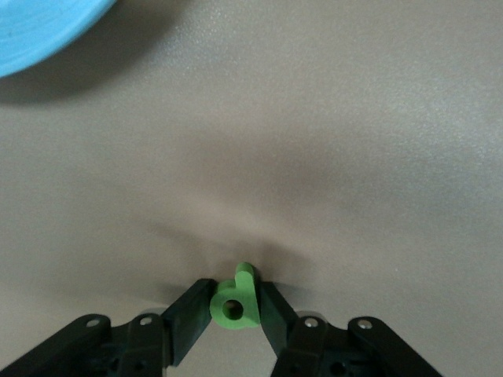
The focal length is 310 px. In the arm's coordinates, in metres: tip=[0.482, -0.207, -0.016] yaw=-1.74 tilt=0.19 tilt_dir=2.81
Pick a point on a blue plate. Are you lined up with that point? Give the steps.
Blue plate: at (37, 27)
Going straight down, the gripper lands at: (234, 306)
Gap right in the image ~ -0.062 m
Gap up in the image ~ 0.132 m
Image right, in the arm's axes = (cos(yaw), sin(yaw)) = (cos(-1.74), sin(-1.74)) = (-0.168, -0.986)
Image up, in the arm's axes = (-sin(yaw), cos(yaw)) = (0.986, -0.168)
Move = gap right * image right + gap up * image up = -0.062 * (-0.168, -0.986) + 0.132 * (0.986, -0.168) = (0.141, 0.039) m
Target = tip + move = (0.482, -0.207) + (0.141, 0.039) = (0.623, -0.168) m
Length of the move = sqrt(0.141**2 + 0.039**2) = 0.146 m
Lined up (within 0.02 m)? 0.146 >= 0.02, so no
